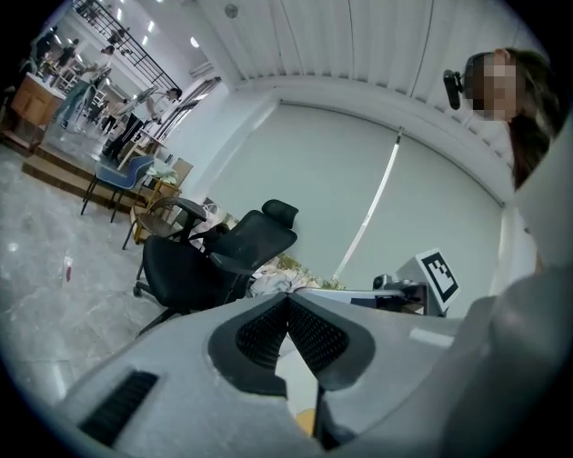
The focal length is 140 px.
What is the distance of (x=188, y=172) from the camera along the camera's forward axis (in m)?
1.563

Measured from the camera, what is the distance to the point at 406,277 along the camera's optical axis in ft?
0.410

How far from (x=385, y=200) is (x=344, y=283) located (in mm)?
795

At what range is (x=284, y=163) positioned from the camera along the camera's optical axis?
4.549ft

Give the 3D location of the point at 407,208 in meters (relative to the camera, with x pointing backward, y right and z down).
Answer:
(-0.972, 1.069, -0.175)

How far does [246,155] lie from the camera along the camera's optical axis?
5.137ft

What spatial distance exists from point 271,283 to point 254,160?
4.491 ft

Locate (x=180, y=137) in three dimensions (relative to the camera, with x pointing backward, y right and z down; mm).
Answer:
(-1959, -2059, -1765)

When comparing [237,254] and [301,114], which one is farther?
[301,114]

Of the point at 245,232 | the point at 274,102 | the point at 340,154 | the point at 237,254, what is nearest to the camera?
the point at 237,254

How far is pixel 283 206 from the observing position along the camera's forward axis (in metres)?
1.124

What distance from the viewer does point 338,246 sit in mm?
1080

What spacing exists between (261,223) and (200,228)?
0.674 meters

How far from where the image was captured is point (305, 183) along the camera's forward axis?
127.2 cm

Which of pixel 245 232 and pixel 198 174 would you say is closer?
pixel 245 232

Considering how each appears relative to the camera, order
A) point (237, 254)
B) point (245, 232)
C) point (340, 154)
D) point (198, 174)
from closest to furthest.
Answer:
point (237, 254), point (245, 232), point (340, 154), point (198, 174)

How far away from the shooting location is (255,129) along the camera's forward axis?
5.436 ft

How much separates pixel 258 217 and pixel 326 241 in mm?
601

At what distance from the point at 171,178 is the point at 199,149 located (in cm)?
68.0

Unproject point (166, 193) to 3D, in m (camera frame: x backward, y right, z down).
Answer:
(-1.356, -1.484, -0.439)

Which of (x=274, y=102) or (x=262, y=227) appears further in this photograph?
(x=274, y=102)

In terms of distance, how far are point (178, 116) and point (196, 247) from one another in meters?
3.532

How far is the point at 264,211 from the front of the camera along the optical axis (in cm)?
117.7
